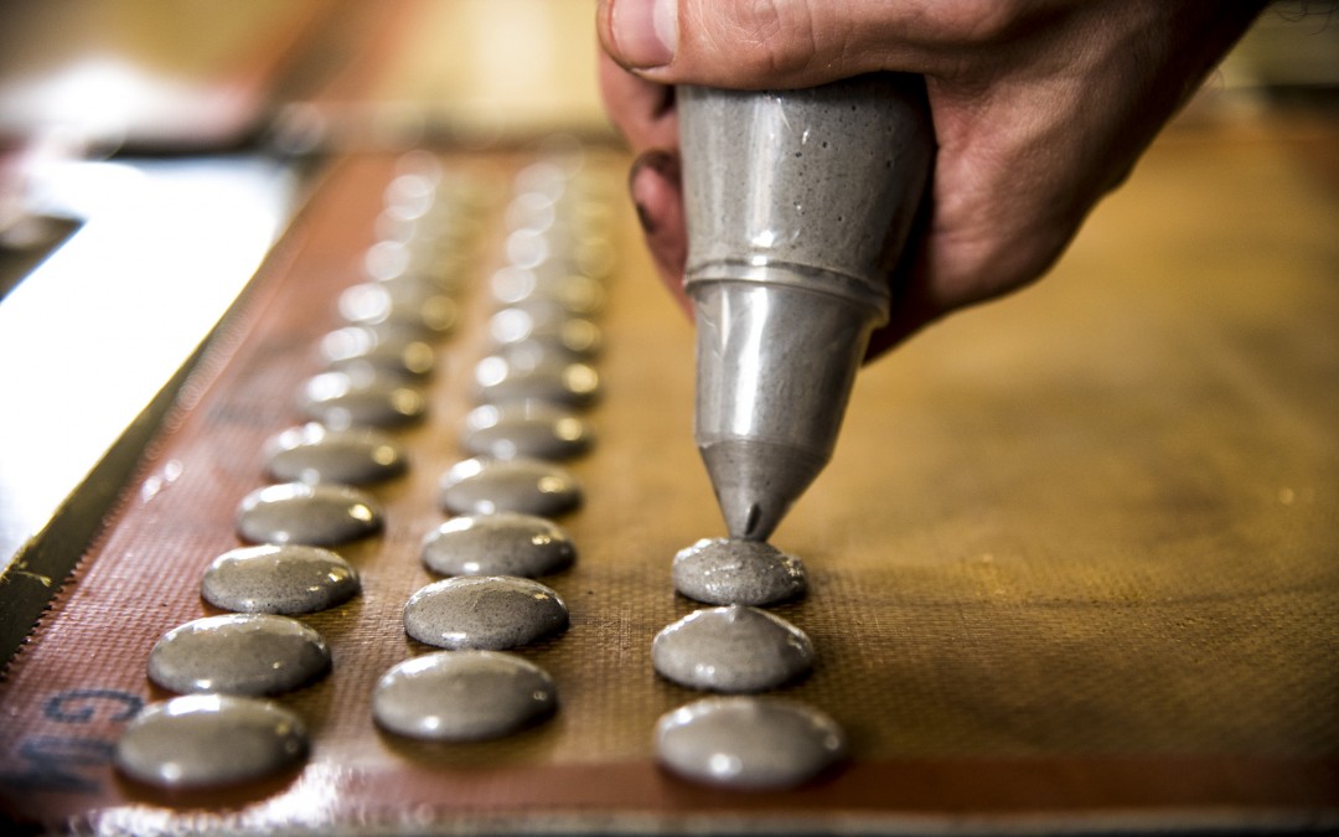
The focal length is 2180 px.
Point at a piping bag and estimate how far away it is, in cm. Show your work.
Pixel: (789, 269)
Endpoints: (740, 535), (825, 84)
Size in pixels = sqrt((825 - 740)**2 + (535 - 84)**2) = 459 px
Physical size ~ 8.8 cm
Distance from the camera = focal length * physical size / size in pixels = 2180 * 8.8 / 459 = 41.8 cm
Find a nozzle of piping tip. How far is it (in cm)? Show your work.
Pixel: (770, 391)
Endpoints: (749, 538), (786, 287)
Size in pixels = sqrt((786 - 749)**2 + (538 - 287)**2) = 254 px
Physical size ~ 4.9 cm
Distance from the camera = focal length * physical size / size in pixels = 2180 * 4.9 / 254 = 42.1 cm
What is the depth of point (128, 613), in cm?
43.9
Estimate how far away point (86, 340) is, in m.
0.591
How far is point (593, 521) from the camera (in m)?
0.498
